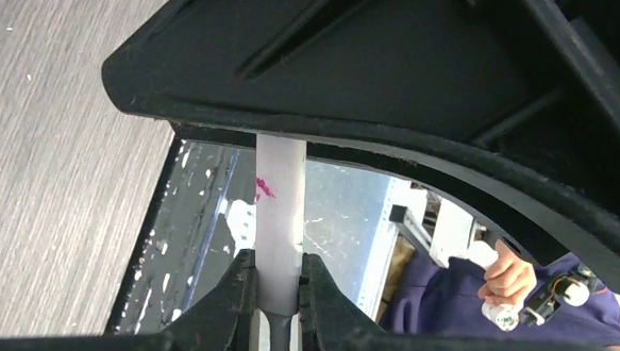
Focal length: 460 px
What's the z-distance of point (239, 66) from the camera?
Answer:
Roughly 9.8 cm from the viewpoint.
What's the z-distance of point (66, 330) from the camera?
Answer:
Roughly 26.1 cm from the viewpoint.
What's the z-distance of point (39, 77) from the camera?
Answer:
Roughly 22.8 cm from the viewpoint.
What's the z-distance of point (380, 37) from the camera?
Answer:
Roughly 9.3 cm from the viewpoint.
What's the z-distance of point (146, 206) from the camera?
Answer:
Roughly 30.5 cm from the viewpoint.
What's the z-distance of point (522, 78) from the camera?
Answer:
Roughly 8.7 cm from the viewpoint.
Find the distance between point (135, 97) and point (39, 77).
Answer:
roughly 16.3 cm
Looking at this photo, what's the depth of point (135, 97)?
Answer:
I'd say 10.2 cm.
